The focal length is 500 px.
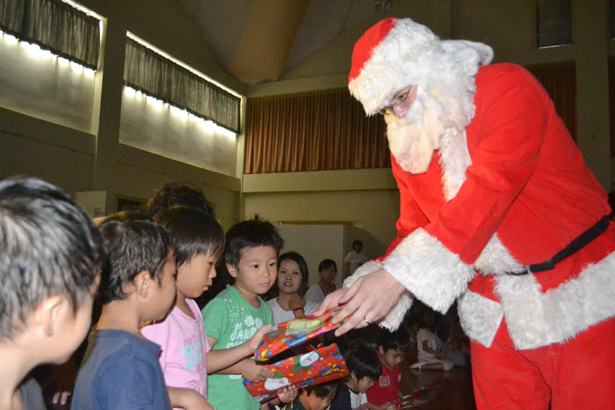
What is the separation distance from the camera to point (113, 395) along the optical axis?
1147mm

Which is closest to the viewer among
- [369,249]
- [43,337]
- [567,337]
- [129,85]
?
[43,337]

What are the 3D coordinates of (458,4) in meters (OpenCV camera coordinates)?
(3.00, -3.99, 9.88)

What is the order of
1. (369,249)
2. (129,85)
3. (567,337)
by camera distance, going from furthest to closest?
(369,249)
(129,85)
(567,337)

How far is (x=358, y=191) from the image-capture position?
10648 mm

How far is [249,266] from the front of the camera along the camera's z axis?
2.17 metres

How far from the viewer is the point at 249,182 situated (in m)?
11.4

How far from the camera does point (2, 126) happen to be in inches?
251

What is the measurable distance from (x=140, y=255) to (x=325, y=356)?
2.31ft

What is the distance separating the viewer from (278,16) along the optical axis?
9.23 m

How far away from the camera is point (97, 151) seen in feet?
25.7

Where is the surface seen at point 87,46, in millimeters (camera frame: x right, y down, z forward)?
(-3395, -2439, 7652)

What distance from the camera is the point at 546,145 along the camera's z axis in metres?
1.39

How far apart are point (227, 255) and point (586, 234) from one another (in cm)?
145

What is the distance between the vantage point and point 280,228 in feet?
31.7

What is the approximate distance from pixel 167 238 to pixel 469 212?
2.68ft

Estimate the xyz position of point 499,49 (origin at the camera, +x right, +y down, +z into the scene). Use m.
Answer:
(3.71, -3.00, 9.58)

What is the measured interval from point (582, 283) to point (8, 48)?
745 cm

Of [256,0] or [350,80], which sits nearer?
[350,80]

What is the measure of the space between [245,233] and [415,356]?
5.29 m

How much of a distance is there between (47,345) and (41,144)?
7.17 m

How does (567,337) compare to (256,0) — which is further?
(256,0)

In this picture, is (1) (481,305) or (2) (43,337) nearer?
(2) (43,337)
